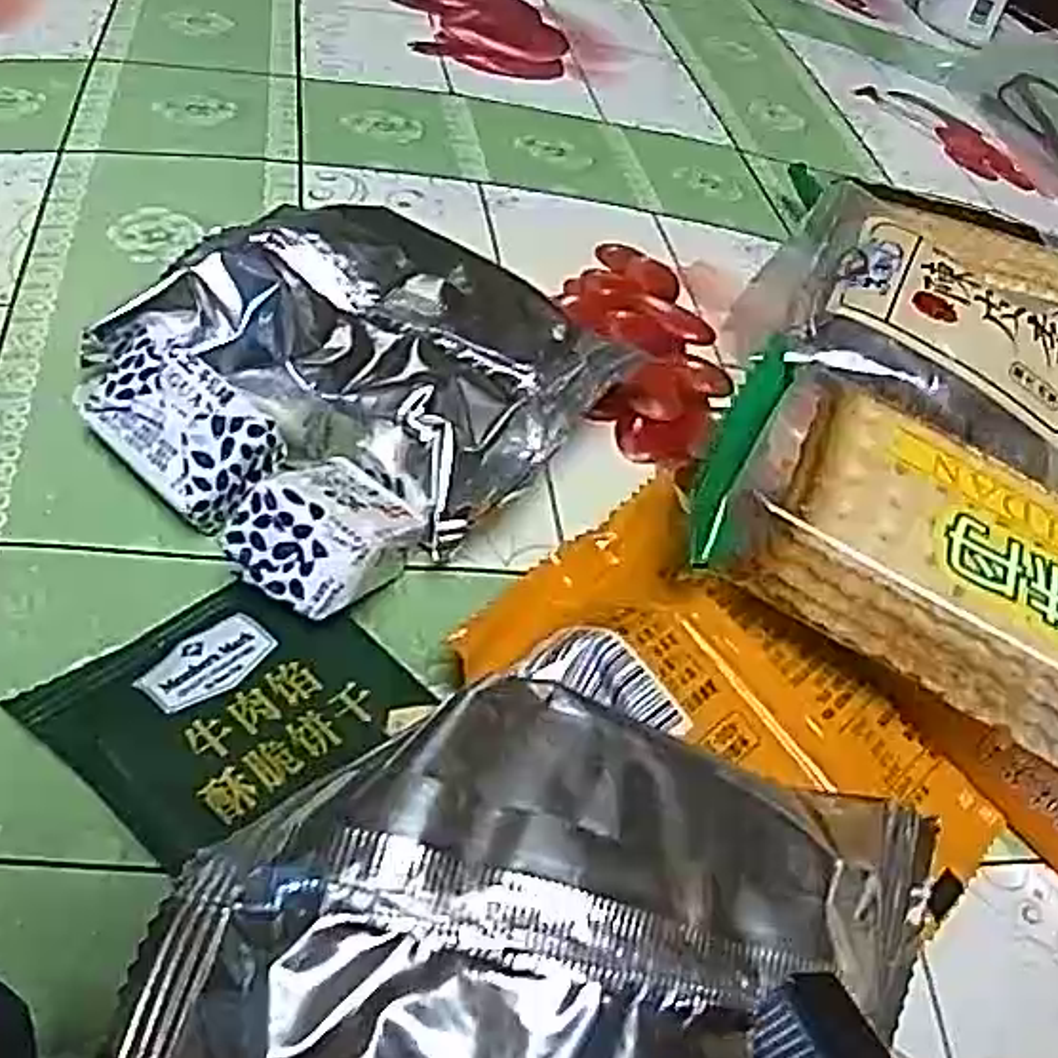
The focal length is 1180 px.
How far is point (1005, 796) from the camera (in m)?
0.18
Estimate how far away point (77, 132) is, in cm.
27.1
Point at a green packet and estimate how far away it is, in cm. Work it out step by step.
Location: (221, 729)
Endpoints: (88, 788), (352, 622)
Apparent size = √((352 - 88)² + (788 - 622)²) = 312 px
Real size ≈ 4.6 cm
Depth = focal length · real size / apparent size = 1180 · 4.6 / 312 = 17.4 cm
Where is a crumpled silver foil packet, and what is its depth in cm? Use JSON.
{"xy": [505, 956], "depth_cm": 12.6}
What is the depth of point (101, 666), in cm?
17.1
